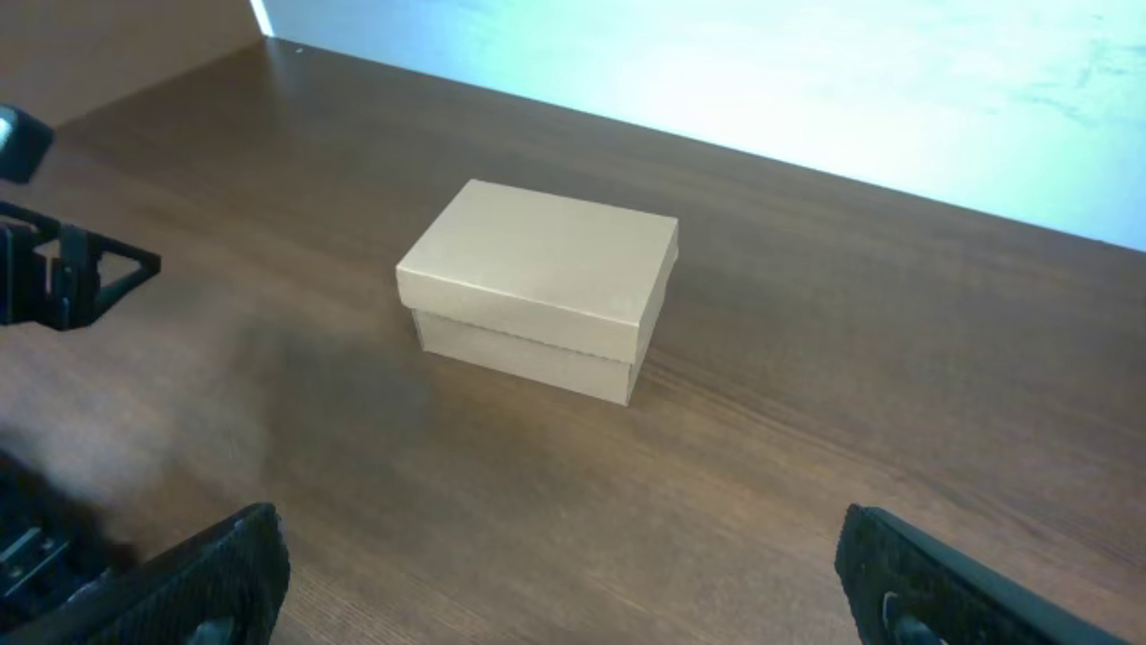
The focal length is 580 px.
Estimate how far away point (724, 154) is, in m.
0.770
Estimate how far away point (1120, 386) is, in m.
0.501
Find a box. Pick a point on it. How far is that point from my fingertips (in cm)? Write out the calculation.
Where the fingertips would meet: pixel (566, 533), depth ≈ 9.5 cm
Box: pixel (534, 269), depth ≈ 45.3 cm
Ahead = object depth - fingertip depth = 45.3 - 9.5 = 35.8 cm
Right of the fingertips ≈ -2.6 cm
Down from the fingertips ≈ -7.4 cm
Straight-line distance = sqrt(ahead^2 + right^2 + down^2) = sqrt(35.8^2 + (-2.6)^2 + (-7.4)^2) = 36.6 cm
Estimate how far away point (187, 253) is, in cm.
63.2
